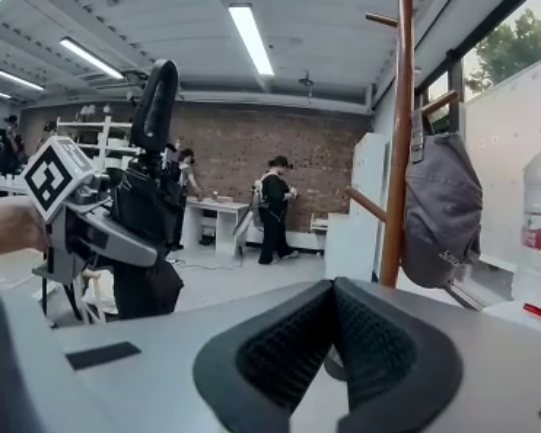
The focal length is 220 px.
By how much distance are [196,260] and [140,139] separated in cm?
309.9

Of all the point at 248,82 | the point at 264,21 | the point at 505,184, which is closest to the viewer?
the point at 505,184

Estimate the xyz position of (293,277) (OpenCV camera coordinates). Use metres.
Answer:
(0.268, 0.764, 2.765)

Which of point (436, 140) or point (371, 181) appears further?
point (371, 181)

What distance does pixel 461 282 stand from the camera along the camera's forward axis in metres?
1.405

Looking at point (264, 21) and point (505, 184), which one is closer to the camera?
point (505, 184)

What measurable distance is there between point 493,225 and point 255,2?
278.2 centimetres

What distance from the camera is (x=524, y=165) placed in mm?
678

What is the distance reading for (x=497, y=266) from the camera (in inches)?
35.90

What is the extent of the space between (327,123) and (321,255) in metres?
2.274

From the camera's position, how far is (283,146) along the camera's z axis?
143.62 inches

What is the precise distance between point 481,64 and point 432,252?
1913mm

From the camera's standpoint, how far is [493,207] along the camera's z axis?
37.95 inches

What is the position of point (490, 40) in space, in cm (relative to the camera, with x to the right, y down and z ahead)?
(153.1, -127.1, 74.3)

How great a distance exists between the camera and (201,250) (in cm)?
360.4

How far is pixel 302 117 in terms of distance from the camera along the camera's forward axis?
350.4 cm

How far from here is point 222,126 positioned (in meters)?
3.835

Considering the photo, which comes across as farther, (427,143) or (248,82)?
(248,82)

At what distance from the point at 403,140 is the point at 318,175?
3390 mm

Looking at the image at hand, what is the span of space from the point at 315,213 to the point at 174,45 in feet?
10.919

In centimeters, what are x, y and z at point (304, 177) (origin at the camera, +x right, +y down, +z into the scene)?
(54.6, -65.5, 364.2)

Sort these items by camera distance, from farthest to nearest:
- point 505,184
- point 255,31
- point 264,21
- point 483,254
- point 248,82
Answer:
point 248,82
point 264,21
point 255,31
point 483,254
point 505,184

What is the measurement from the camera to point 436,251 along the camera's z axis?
0.264 metres
